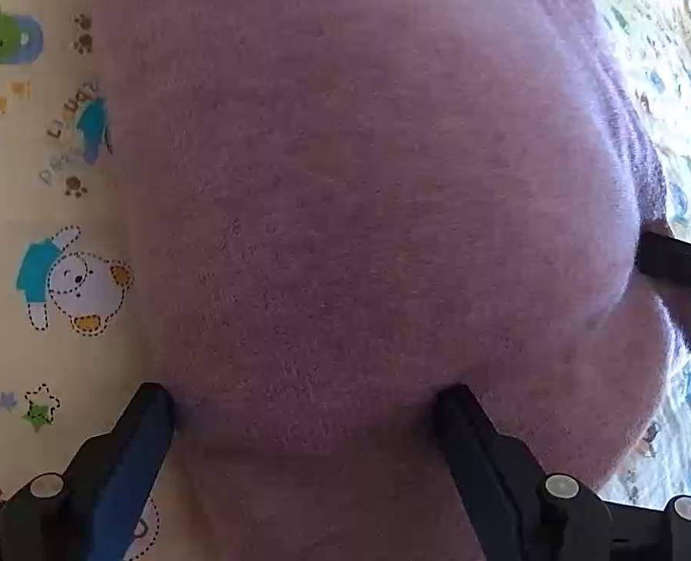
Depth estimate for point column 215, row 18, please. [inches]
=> 4.2
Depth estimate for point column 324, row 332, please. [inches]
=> 4.3
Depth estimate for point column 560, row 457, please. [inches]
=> 4.8
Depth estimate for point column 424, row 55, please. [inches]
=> 4.7
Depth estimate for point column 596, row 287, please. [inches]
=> 5.5
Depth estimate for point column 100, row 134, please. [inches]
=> 5.2
